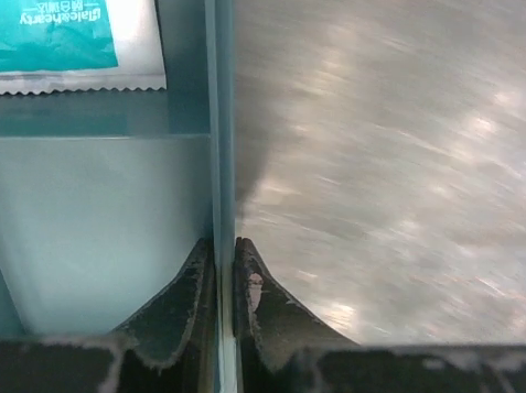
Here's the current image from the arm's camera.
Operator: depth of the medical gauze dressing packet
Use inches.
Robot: Along the camera's viewing axis, the medical gauze dressing packet is 4.5 in out.
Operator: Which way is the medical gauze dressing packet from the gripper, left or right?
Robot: Relative to my fingers, the medical gauze dressing packet is on my left.
